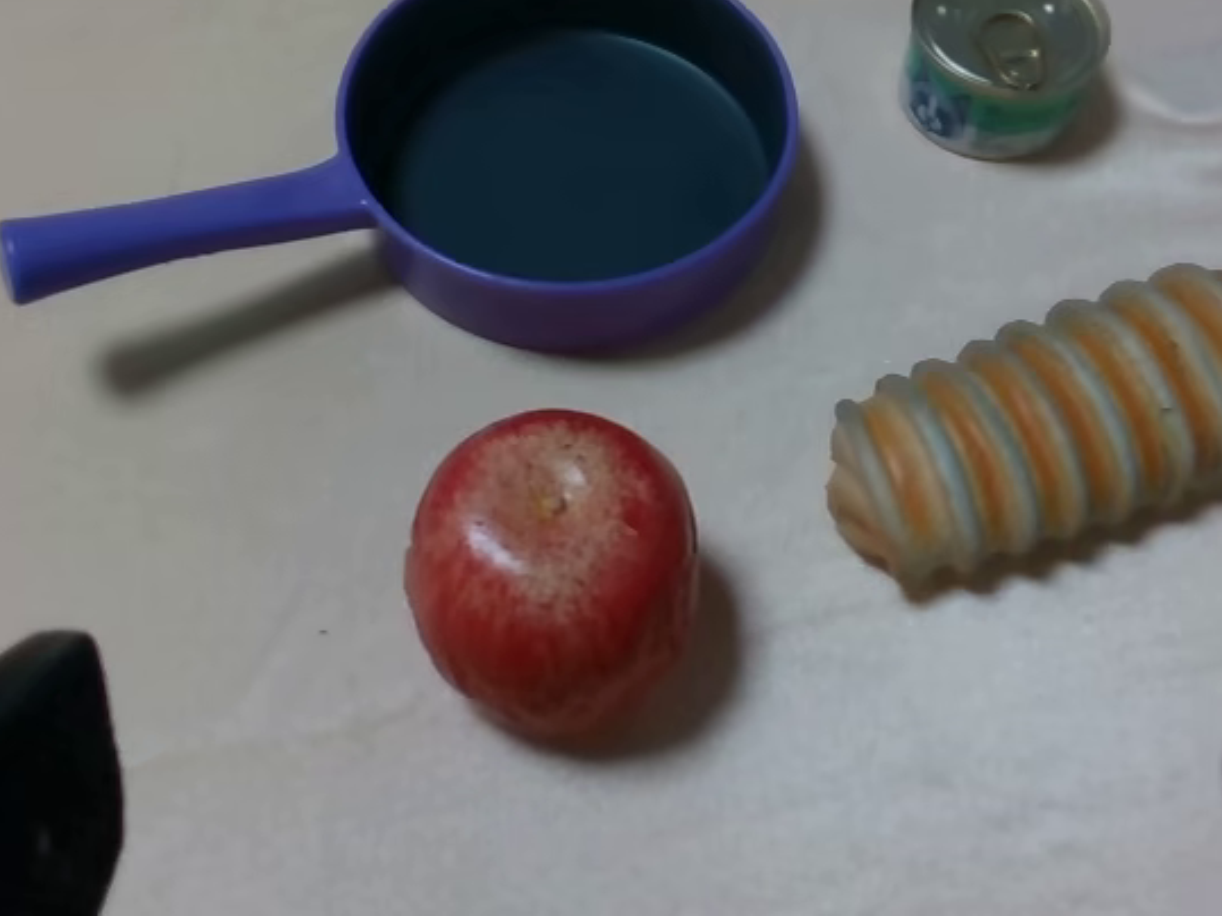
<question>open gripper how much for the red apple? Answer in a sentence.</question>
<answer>To grasp the red apple, the gripper must open about 70 mm.</answer>
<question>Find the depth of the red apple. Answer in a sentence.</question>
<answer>Measured from the camera, the red apple is 319 mm away.</answer>
